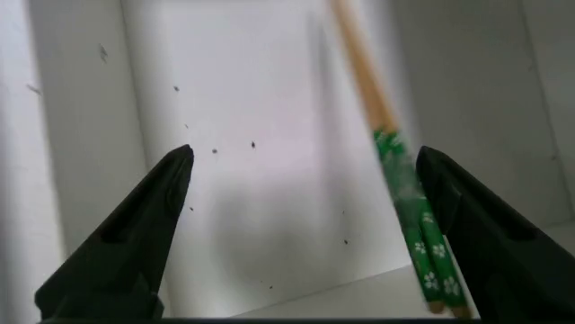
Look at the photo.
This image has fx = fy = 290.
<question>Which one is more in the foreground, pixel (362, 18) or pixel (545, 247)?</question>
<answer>pixel (545, 247)</answer>
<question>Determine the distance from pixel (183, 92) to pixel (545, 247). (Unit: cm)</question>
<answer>24.4 centimetres</answer>
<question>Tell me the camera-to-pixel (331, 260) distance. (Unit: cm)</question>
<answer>24.9 centimetres</answer>
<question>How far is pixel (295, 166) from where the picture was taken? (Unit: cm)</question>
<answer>25.4 centimetres</answer>
